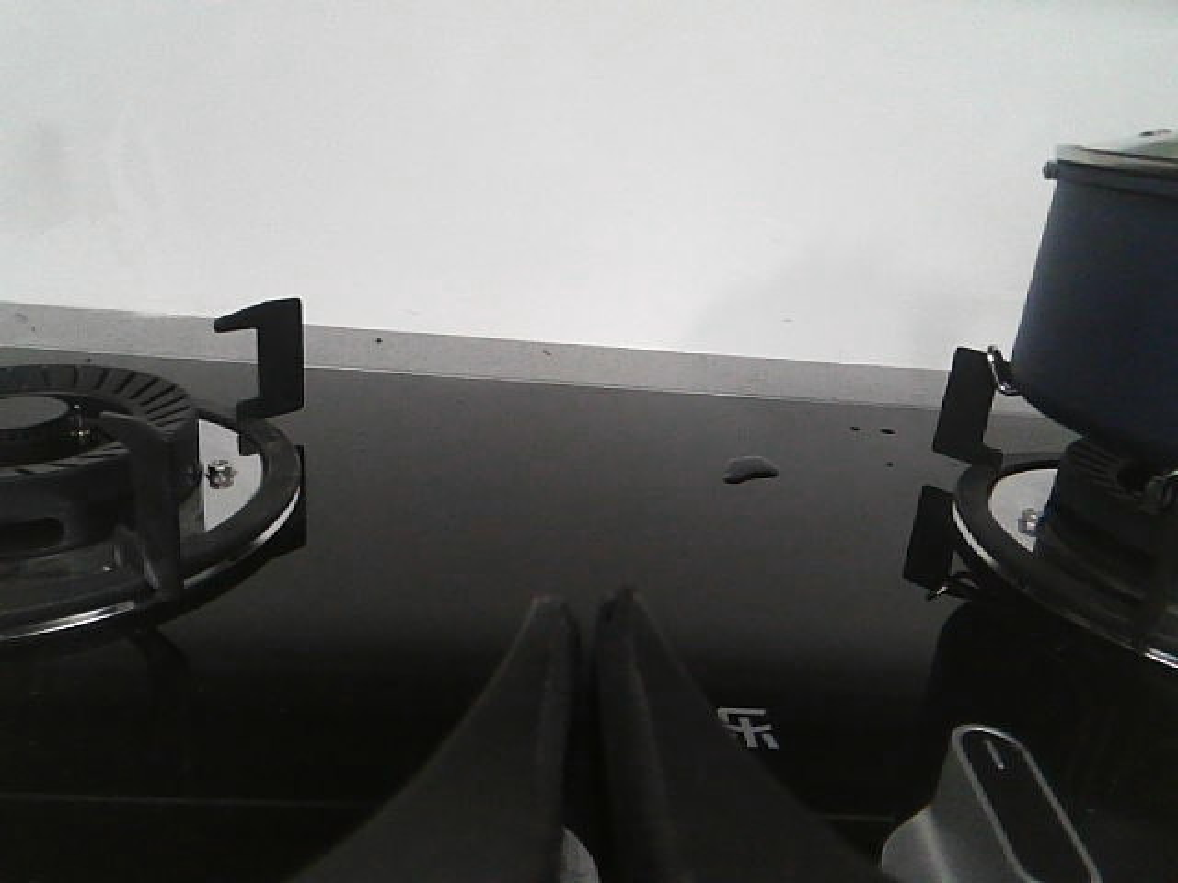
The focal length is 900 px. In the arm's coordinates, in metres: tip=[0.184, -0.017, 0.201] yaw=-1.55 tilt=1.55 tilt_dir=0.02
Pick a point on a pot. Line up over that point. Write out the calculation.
Pot: pixel (1105, 306)
Going straight down, the gripper lands: below the picture
Error right in the picture ≈ 0.166 m
Error up in the picture ≈ 0.184 m
Picture right, in the arm's axes = (cos(yaw), sin(yaw)) = (cos(-1.55), sin(-1.55)) = (0.021, -1.000)
Picture up, in the arm's axes = (-sin(yaw), cos(yaw)) = (1.000, 0.021)
Move = error right · picture right + error up · picture up = 0.166 · (0.021, -1.000) + 0.184 · (1.000, 0.021) = (0.187, -0.162) m
New position = tip + move = (0.184, -0.017) + (0.187, -0.162) = (0.371, -0.179) m
Length of the move = √(0.187² + (-0.162)²) = 0.247 m
Already lined up (within 0.02 m)? 0.247 ≥ 0.02, so no
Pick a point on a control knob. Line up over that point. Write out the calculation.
Control knob: pixel (976, 810)
Going straight down, the gripper lands: below the picture
Error right in the picture ≈ 0.079 m
Error up in the picture ≈ 0.036 m
Picture right, in the arm's axes = (cos(yaw), sin(yaw)) = (cos(-1.55), sin(-1.55)) = (0.021, -1.000)
Picture up, in the arm's axes = (-sin(yaw), cos(yaw)) = (1.000, 0.021)
Move = error right · picture right + error up · picture up = 0.079 · (0.021, -1.000) + 0.036 · (1.000, 0.021) = (0.038, -0.078) m
New position = tip + move = (0.184, -0.017) + (0.038, -0.078) = (0.222, -0.095) m
Length of the move = √(0.038² + (-0.078)²) = 0.087 m
Already lined up (within 0.02 m)? 0.087 ≥ 0.02, so no
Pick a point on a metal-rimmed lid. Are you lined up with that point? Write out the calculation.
Metal-rimmed lid: pixel (1120, 159)
Going straight down, the gripper lands: below the picture
Error right in the picture ≈ 0.163 m
Error up in the picture ≈ 0.193 m
Picture right, in the arm's axes = (cos(yaw), sin(yaw)) = (cos(-1.55), sin(-1.55)) = (0.021, -1.000)
Picture up, in the arm's axes = (-sin(yaw), cos(yaw)) = (1.000, 0.021)
Move = error right · picture right + error up · picture up = 0.163 · (0.021, -1.000) + 0.193 · (1.000, 0.021) = (0.196, -0.159) m
New position = tip + move = (0.184, -0.017) + (0.196, -0.159) = (0.380, -0.176) m
Length of the move = √(0.196² + (-0.159)²) = 0.252 m
Lined up (within 0.02 m)? 0.252 ≥ 0.02, so no
